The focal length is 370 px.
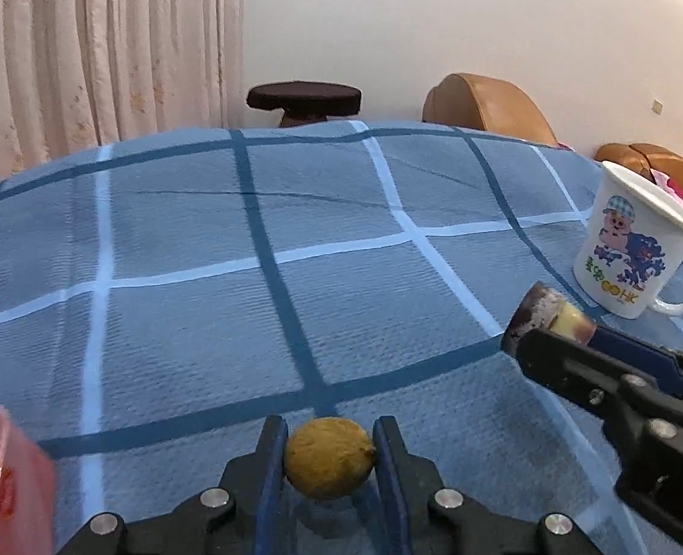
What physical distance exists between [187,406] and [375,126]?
267 millimetres

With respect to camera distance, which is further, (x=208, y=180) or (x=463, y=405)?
(x=208, y=180)

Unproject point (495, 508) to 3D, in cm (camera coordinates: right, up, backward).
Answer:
(6.2, -8.8, -11.7)

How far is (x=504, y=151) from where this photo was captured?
1.097ft

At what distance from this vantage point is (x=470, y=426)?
0.148m

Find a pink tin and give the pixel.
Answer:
[6, 459]

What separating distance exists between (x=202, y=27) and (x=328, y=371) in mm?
2101

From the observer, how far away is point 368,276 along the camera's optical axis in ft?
0.744

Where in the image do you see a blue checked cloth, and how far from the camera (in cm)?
(178, 290), 20.1 cm

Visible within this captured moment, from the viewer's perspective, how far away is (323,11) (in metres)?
1.906

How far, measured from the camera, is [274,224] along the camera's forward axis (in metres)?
0.251

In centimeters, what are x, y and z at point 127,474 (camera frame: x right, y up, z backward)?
(-8.5, -7.5, -11.4)

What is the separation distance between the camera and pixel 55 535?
0.277 feet

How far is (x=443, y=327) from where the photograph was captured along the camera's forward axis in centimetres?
19.7

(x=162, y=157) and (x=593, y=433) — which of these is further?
(x=162, y=157)

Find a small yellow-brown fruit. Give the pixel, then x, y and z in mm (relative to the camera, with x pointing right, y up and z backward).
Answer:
[329, 459], at (-3, -51, -97)

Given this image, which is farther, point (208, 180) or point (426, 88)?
point (426, 88)

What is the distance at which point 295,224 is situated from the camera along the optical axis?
0.253 meters

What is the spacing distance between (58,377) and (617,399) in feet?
0.760
